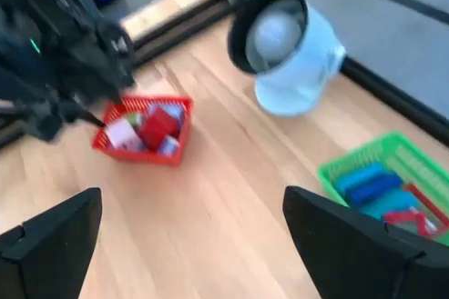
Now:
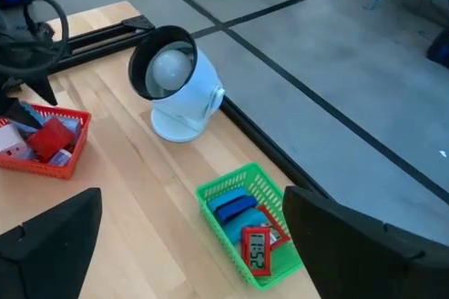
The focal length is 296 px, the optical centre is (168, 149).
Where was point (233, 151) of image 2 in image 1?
[362, 120]
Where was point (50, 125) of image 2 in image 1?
[155, 115]
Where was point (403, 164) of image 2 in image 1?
out of view
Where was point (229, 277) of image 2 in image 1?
hidden
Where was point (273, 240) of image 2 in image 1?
[429, 226]
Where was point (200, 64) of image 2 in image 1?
[313, 23]
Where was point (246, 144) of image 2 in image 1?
[378, 108]
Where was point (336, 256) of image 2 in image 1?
on the gripper
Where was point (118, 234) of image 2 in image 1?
[233, 220]
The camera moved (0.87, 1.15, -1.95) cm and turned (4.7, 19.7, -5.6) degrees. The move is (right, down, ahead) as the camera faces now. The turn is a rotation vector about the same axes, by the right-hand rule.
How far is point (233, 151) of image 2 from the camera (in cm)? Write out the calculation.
Match in image 1: (362, 120)
Lens distortion: small
With the camera's turn undone = (362, 120) rotated by (-4.7, -19.7, 5.6) degrees = (240, 159)
Parallax in y = 159 - 151 = 8 px, too small to triangulate
Depth ≈ 53.1 cm
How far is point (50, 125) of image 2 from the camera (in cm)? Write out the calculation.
Match in image 1: (155, 115)
Lens distortion: small
With the camera's turn undone = (155, 115) rotated by (-4.7, -19.7, 5.6) degrees = (50, 132)
Parallax in y = 132 - 125 = 7 px, too small to triangulate
Depth ≈ 45.5 cm
